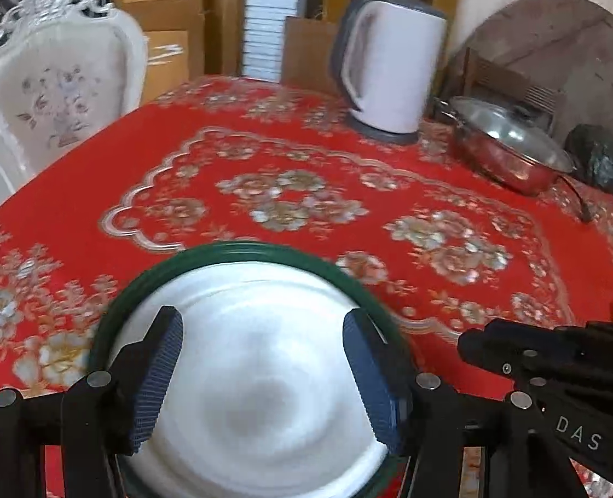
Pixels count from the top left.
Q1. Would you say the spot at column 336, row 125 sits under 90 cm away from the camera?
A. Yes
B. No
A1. A

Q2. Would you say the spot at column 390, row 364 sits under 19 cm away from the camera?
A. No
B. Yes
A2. B

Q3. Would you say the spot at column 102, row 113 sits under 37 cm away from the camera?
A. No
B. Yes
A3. A

